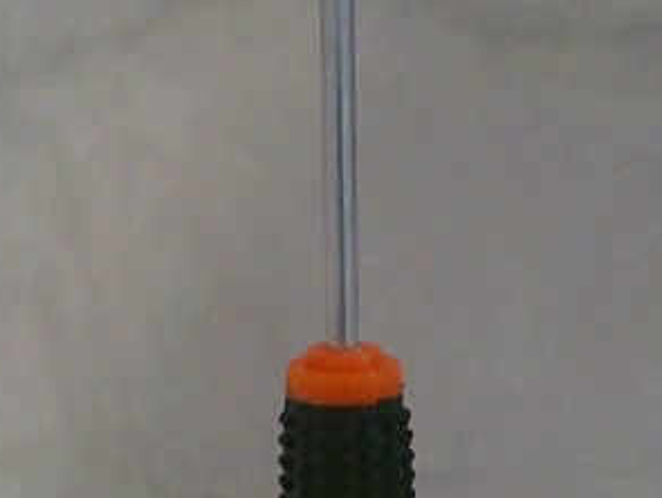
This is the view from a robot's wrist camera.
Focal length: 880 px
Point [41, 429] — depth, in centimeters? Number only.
19.0

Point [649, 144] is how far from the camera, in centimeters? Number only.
21.2

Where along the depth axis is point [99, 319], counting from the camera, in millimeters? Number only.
193

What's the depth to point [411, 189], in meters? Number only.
0.204

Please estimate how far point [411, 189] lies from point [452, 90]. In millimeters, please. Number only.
25

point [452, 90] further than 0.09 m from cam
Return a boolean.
True

